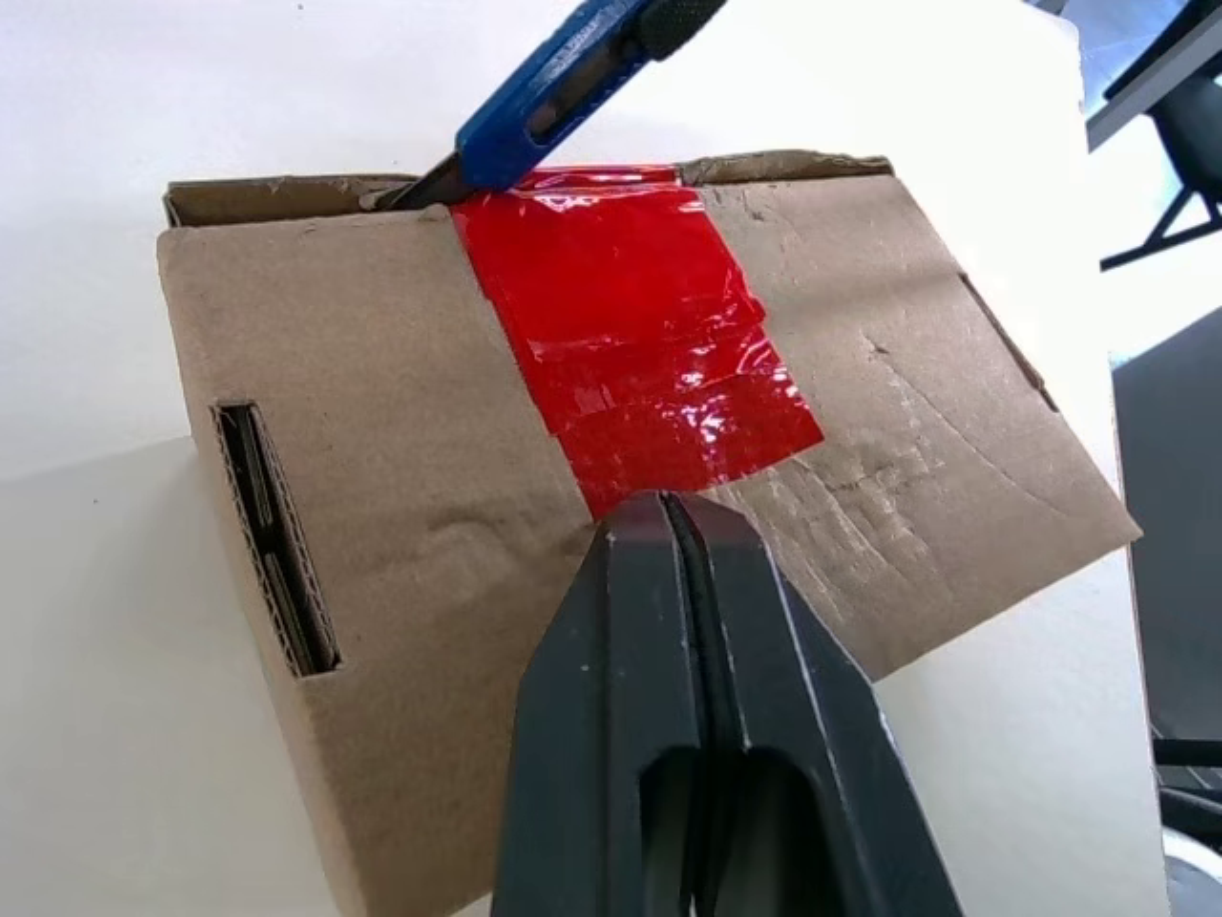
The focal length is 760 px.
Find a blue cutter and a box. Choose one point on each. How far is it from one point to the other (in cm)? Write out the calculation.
Blue cutter: pixel (608, 39), depth ≈ 11.5 cm
Box: pixel (401, 505), depth ≈ 9.3 cm
Gap across the image ≈ 7.5 cm
Depth gap = 11.5 - 9.3 = 2.2 cm
Straight-line distance = √(gap across the image² + depth gap²) = √(7.5² + 2.2²) = 7.8 cm
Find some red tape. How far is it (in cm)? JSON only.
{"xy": [663, 390], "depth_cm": 11.7}
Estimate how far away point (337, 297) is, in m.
0.105
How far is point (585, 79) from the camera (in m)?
0.119
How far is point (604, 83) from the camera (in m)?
0.121
